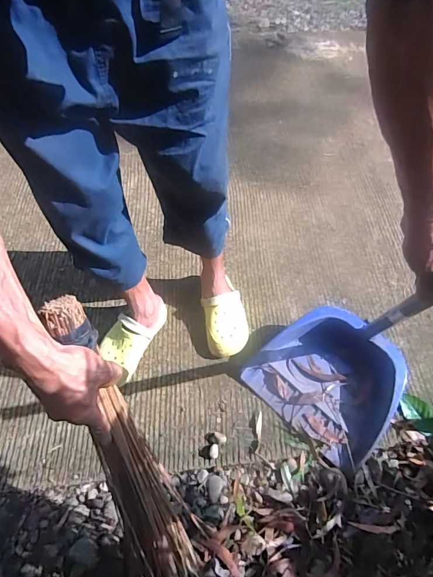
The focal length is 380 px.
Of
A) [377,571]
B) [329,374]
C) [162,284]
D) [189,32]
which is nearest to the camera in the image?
[189,32]

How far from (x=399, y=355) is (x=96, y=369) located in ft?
2.397

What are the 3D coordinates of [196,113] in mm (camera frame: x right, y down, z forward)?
(-31, -254, 541)

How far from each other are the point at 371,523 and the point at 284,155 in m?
1.165

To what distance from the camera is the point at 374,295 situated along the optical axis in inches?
42.85

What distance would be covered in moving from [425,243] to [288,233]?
73.1 centimetres

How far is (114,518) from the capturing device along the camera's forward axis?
72.8 cm

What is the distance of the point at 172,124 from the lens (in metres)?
0.543

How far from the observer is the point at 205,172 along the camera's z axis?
62.9cm

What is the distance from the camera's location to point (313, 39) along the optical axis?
6.777 feet

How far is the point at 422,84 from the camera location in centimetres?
34.7

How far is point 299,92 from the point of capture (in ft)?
5.586

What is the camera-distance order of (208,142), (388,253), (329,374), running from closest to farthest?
(208,142)
(329,374)
(388,253)

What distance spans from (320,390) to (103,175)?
0.670 meters

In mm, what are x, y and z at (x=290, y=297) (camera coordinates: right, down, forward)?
(200, 25, 1051)

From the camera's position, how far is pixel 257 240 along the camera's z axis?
1.169 meters

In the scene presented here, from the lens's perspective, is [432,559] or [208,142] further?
[432,559]

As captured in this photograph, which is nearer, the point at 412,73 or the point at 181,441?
the point at 412,73

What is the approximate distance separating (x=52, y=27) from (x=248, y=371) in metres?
0.745

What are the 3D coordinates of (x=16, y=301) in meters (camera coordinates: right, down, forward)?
(-0.186, 0.012, 0.336)

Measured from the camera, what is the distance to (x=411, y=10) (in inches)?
12.12

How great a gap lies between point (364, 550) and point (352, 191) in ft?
3.398

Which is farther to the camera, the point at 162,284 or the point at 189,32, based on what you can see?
the point at 162,284
